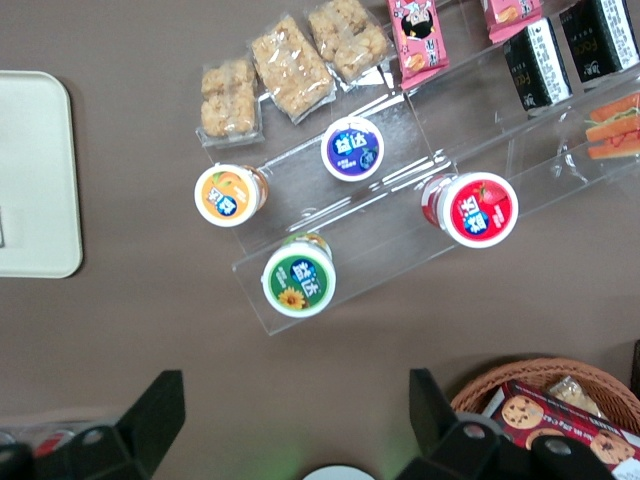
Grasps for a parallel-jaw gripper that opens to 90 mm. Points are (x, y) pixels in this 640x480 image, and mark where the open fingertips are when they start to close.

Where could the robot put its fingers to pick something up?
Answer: [[319, 126], [382, 176]]

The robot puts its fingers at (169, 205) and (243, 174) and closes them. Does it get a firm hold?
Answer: No

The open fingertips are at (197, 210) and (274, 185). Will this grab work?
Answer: Yes

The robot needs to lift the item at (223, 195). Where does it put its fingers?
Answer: [[225, 155], [242, 233]]

